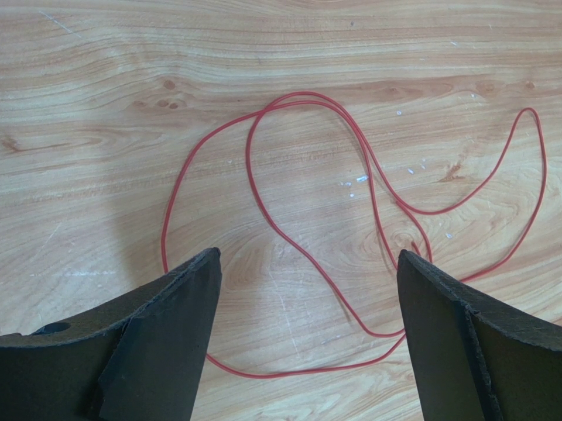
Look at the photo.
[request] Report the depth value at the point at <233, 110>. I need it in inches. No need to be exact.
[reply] About 9 in.
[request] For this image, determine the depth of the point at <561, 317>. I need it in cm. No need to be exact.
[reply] About 29 cm.
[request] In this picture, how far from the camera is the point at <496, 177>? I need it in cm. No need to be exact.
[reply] About 28 cm.
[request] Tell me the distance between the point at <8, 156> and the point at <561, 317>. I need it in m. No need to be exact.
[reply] About 0.39 m.
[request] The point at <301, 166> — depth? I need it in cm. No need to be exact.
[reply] About 23 cm.
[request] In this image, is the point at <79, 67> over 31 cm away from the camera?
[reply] No.
